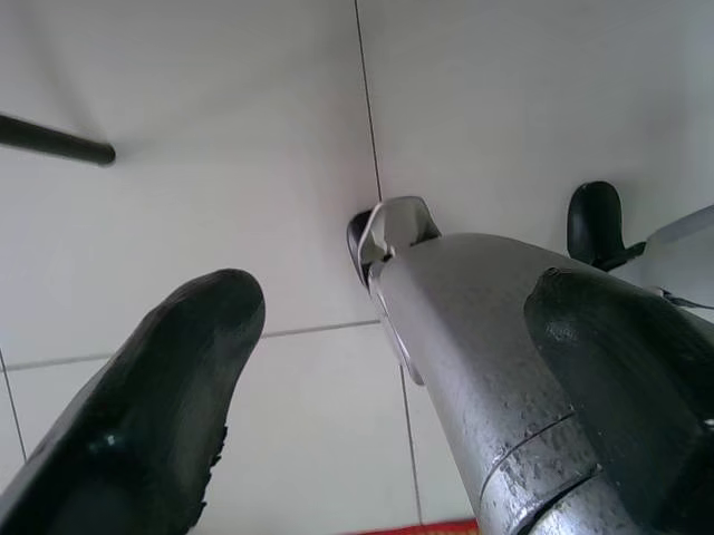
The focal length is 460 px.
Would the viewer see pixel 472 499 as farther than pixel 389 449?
No

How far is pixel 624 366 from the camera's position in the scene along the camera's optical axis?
0.232ft

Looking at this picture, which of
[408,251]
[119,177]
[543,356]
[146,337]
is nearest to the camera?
[146,337]

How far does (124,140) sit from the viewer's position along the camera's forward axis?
58.0 cm

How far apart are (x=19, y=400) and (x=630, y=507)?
31.32 inches

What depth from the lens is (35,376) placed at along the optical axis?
63.7cm

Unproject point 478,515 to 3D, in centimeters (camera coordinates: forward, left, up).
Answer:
(11.3, -2.9, -6.2)

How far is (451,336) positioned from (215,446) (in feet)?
0.29

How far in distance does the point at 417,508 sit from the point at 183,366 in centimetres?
74.4

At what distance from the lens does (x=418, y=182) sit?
0.60 m

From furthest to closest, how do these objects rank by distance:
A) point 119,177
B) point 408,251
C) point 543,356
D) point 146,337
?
point 119,177
point 408,251
point 543,356
point 146,337

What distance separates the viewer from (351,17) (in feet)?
1.85

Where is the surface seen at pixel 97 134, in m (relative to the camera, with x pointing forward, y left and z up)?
(0.577, 0.340, 0.172)

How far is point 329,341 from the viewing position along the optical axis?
0.66 metres

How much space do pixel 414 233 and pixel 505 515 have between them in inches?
9.64

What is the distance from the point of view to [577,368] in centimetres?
8.3

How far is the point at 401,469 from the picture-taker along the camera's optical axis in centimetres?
69.4

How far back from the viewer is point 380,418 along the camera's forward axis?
677 mm

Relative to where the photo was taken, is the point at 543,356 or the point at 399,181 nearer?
the point at 543,356

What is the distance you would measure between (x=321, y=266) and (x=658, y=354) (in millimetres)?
563

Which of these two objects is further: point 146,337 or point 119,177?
point 119,177

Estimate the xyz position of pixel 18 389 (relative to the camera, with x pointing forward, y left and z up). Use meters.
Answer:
(0.640, 0.490, -0.174)

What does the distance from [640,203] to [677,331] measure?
641 millimetres
